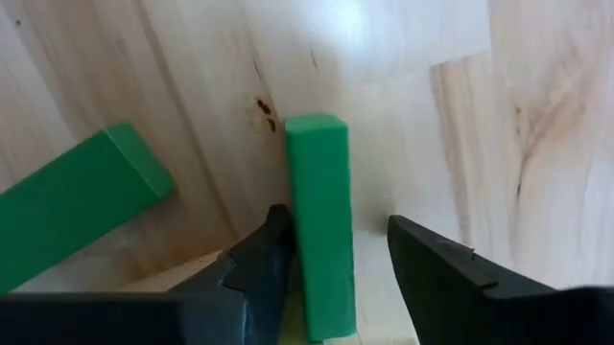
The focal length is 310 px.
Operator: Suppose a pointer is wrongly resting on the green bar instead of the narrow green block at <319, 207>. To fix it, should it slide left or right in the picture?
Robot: right
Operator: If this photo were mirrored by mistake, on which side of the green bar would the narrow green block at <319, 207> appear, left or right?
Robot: left
